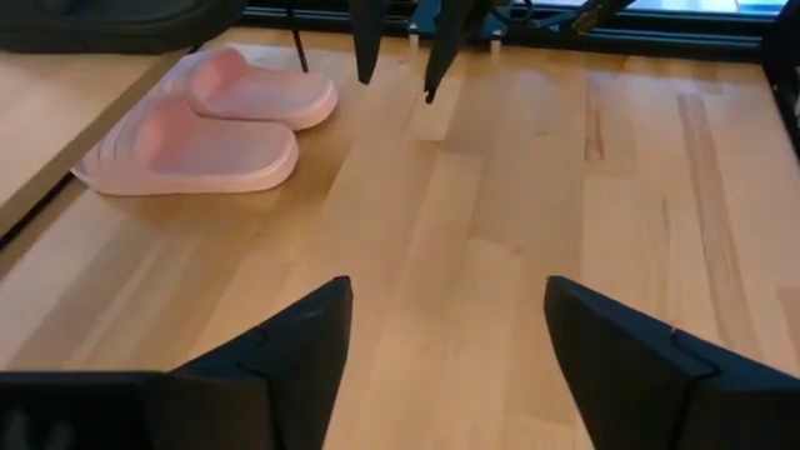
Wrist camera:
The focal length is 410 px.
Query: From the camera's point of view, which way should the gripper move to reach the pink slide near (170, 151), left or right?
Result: left
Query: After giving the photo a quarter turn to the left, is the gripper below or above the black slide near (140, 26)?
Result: above
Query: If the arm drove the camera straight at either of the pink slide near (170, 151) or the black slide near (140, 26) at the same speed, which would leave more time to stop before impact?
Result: the pink slide
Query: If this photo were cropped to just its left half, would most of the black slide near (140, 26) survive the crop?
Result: yes
